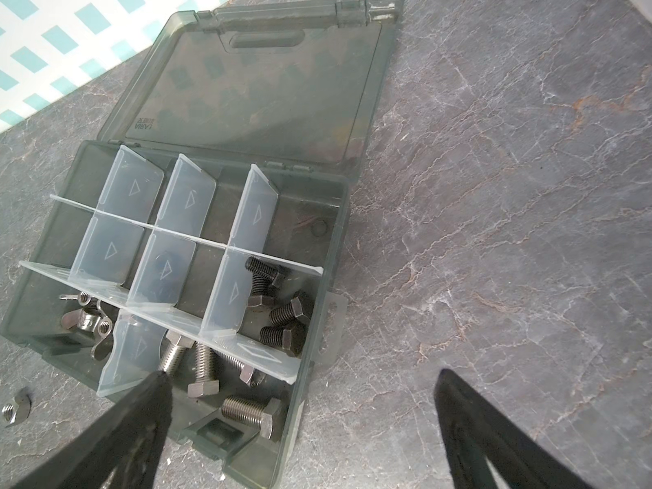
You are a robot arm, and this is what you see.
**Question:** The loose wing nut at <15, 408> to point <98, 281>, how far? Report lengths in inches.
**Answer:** 6.3 in

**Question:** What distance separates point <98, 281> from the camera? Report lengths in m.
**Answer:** 0.245 m

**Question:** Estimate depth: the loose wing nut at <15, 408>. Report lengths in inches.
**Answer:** 10.2 in

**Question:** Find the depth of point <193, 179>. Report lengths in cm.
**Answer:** 24.1 cm

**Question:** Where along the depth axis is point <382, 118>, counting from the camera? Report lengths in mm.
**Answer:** 257 mm

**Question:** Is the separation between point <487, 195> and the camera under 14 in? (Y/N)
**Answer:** Y

